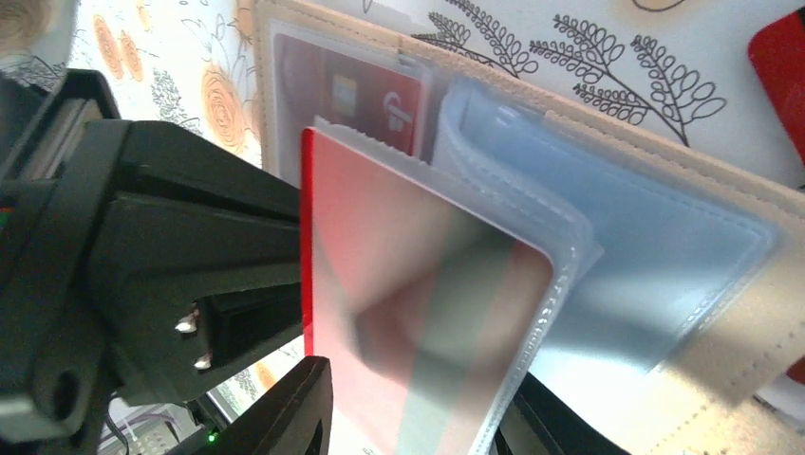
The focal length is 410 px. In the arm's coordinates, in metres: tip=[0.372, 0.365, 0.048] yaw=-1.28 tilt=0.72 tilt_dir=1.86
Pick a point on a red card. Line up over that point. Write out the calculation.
Red card: at (778, 43)
Going straight down, the gripper lands at: (412, 375)
Gap right in the picture ≈ 0.044 m
Gap up in the picture ≈ 0.069 m
Picture right, in the arm's axes = (cos(yaw), sin(yaw)) = (cos(-1.28), sin(-1.28)) = (0.287, -0.958)
Picture up, in the arm's axes = (-sin(yaw), cos(yaw)) = (0.958, 0.287)
Move = gap right × picture right + gap up × picture up = 0.044 × (0.287, -0.958) + 0.069 × (0.958, 0.287) = (0.079, -0.022) m
Goal = tip + move = (0.372, 0.365) + (0.079, -0.022) = (0.451, 0.343) m
Length of the move = √(0.079² + (-0.022)²) = 0.082 m
Lined up already (within 0.02 m)? 0.082 ≥ 0.02, so no
